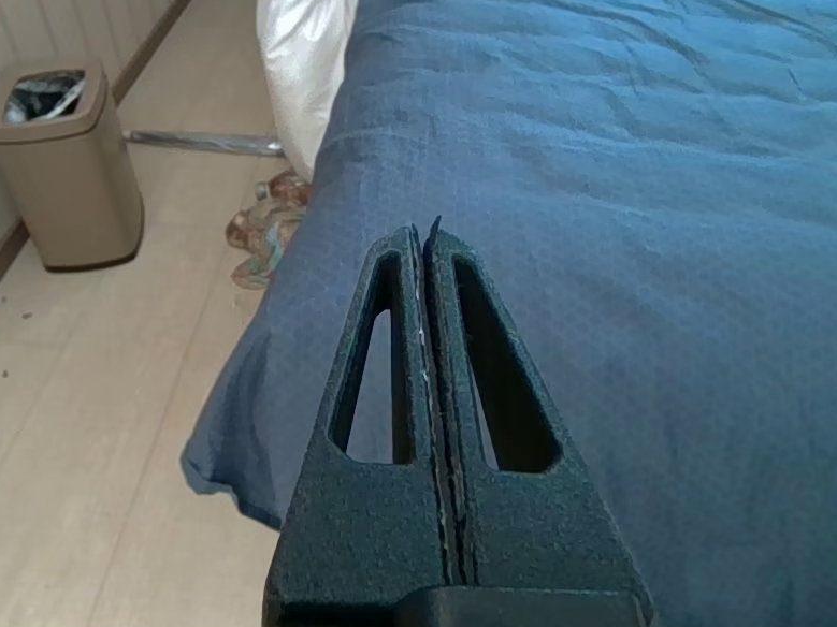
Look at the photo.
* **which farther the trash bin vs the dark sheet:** trash bin
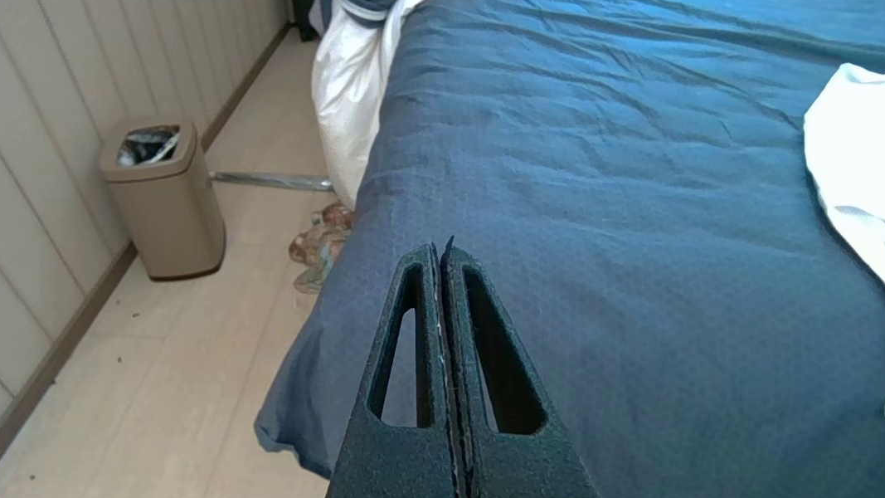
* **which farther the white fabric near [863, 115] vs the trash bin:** trash bin
